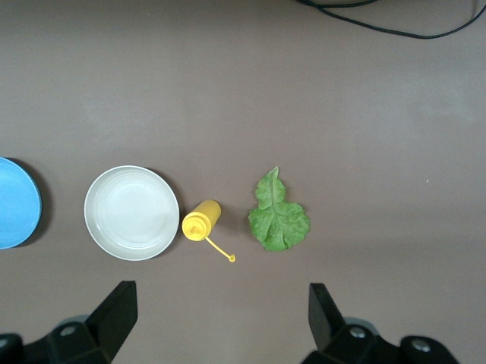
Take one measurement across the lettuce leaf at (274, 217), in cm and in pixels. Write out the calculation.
True size ≈ 13.9 cm
Opposite edges: (256, 186), (292, 245)
Size in the image = √((292 − 256)² + (245 − 186)²) = 69 px
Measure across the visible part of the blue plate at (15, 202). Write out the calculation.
True size ≈ 16.1 cm
Opposite edges: (21, 166), (21, 243)
Size in the image = 243 − 166 = 77 px
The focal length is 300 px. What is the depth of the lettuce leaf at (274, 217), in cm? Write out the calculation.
Distance from the camera = focal length × true size / size in the image = 300 × 13.9 / 69 = 60.4 cm
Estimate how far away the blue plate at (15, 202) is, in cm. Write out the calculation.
Distance from the camera = focal length × true size / size in the image = 300 × 16.1 / 77 = 62.7 cm
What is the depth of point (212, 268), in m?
0.629
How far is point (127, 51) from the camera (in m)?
0.584
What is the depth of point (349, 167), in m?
0.590
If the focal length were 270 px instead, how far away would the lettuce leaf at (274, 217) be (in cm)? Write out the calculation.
Distance from the camera = focal length × true size / size in the image = 270 × 13.9 / 69 = 54.4 cm
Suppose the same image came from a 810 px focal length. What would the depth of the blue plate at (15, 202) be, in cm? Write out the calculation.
Distance from the camera = focal length × true size / size in the image = 810 × 16.1 / 77 = 169.4 cm
